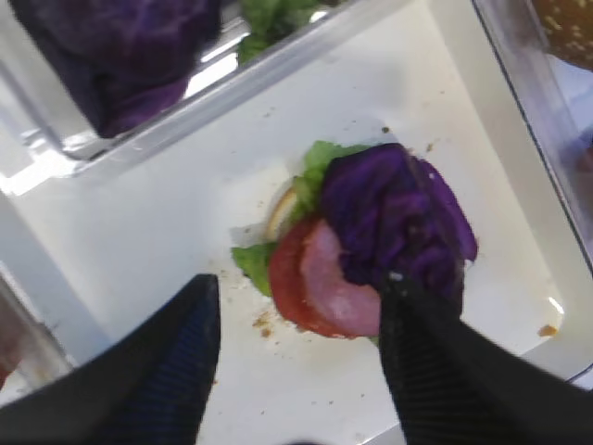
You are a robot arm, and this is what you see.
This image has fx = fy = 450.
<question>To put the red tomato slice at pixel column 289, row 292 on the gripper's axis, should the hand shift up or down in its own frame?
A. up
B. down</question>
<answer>B</answer>
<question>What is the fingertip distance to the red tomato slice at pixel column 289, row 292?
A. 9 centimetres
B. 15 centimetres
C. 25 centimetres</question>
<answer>A</answer>
